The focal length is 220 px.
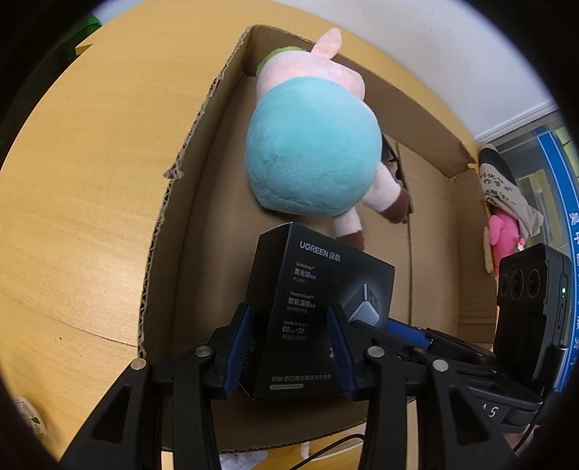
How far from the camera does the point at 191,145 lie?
3.94 inches

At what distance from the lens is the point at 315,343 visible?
0.12 m

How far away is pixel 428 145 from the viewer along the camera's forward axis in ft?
0.96

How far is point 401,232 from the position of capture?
25.9 centimetres

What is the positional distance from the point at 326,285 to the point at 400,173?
0.23 metres

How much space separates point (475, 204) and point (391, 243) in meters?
0.24

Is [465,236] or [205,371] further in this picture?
[465,236]

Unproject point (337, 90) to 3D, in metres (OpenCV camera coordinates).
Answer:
(0.033, -0.110, 0.123)

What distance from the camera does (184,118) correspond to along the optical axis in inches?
6.93

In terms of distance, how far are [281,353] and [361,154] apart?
12.2 cm

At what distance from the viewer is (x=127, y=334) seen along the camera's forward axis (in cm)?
13.1

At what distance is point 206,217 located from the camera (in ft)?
0.56

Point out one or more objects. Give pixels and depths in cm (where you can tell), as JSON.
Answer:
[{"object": "plush pig", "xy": [311, 152], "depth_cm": 11.5}, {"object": "black charger box", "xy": [311, 307], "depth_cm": 11.6}, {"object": "shallow cardboard container", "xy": [188, 203]}, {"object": "printed cloth", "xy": [507, 184]}, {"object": "pink plush", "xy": [503, 235]}]

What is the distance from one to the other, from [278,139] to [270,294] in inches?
3.33

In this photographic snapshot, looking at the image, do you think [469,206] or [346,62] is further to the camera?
[469,206]

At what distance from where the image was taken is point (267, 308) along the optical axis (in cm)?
10.8

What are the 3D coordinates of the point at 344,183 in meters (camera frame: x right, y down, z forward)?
(0.033, -0.039, 0.127)

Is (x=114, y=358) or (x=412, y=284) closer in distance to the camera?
(x=114, y=358)
